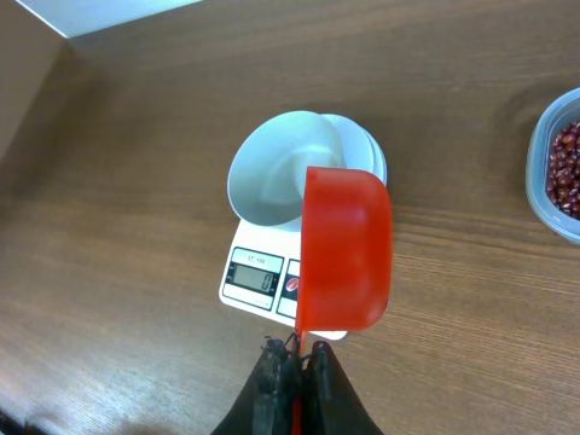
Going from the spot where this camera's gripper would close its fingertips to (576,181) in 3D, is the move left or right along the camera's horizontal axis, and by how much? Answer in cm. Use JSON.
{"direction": "right", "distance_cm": 19.9}

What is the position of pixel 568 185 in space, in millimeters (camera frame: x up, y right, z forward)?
(23, 197, 268)

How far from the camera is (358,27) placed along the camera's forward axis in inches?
19.90

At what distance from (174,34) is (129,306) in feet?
1.65

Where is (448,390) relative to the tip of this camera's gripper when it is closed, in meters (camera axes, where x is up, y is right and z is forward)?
(-0.102, 0.122, 0.209)

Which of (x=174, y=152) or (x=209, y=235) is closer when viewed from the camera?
(x=209, y=235)

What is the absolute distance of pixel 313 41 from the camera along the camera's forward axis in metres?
0.54

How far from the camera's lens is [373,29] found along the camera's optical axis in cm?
49.1

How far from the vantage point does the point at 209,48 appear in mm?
657

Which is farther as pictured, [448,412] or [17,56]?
[17,56]

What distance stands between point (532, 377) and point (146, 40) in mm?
820

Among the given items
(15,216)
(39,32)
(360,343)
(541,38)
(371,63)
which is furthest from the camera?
(39,32)

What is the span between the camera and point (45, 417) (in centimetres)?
51.4

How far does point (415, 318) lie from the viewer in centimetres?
33.7

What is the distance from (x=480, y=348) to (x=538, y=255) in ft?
0.29

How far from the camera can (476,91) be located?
1.279 ft

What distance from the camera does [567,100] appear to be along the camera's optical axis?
26.7cm

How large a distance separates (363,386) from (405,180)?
0.649 ft

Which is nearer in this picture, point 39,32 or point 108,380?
point 108,380

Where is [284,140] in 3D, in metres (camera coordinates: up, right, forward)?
(0.080, -0.005, 0.408)

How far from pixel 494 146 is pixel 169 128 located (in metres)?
0.47

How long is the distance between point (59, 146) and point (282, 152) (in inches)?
22.61

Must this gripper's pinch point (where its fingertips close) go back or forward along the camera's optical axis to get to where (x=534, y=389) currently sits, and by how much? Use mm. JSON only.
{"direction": "forward", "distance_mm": 182}

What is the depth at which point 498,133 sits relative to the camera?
36.1cm

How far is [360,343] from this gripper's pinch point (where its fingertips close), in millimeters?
276

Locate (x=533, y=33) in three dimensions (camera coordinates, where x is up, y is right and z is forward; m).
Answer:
(0.186, 0.246, 0.383)

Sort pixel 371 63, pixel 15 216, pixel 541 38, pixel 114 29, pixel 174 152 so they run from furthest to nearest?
pixel 114 29 > pixel 15 216 > pixel 174 152 > pixel 371 63 > pixel 541 38
